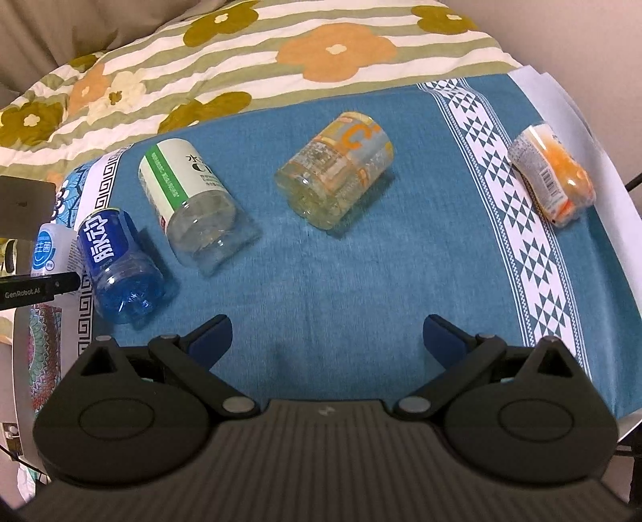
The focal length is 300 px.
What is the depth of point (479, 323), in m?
0.203
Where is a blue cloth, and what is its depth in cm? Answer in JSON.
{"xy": [361, 281], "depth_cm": 22.5}
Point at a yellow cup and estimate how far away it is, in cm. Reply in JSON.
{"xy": [337, 173], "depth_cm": 19.9}
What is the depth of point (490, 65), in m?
0.503
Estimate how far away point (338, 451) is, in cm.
4.4
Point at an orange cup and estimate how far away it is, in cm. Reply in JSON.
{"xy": [553, 177], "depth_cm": 19.3}
